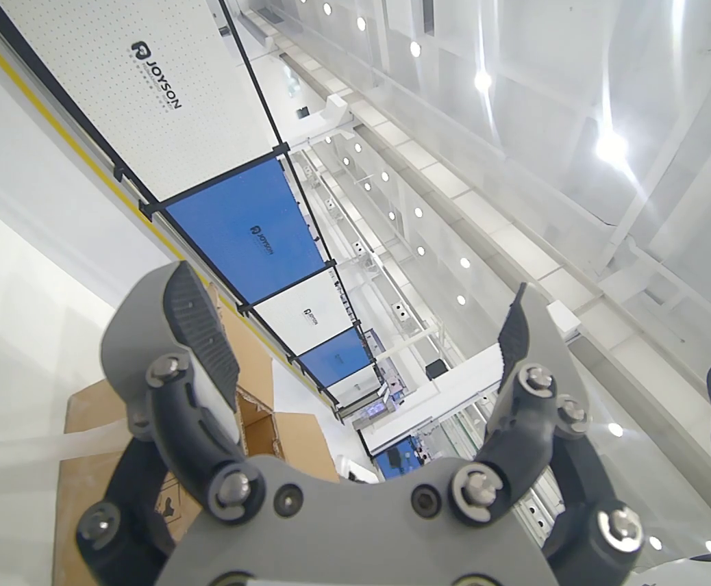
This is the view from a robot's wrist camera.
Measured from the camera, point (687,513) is 402.7 cm away.
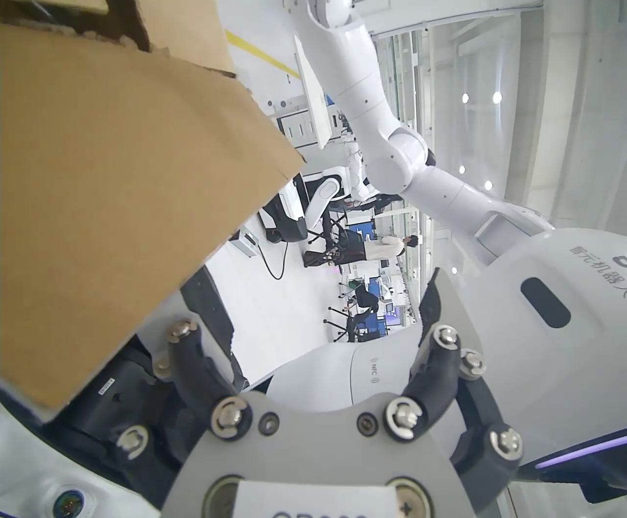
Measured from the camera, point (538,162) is 387.6 cm away.
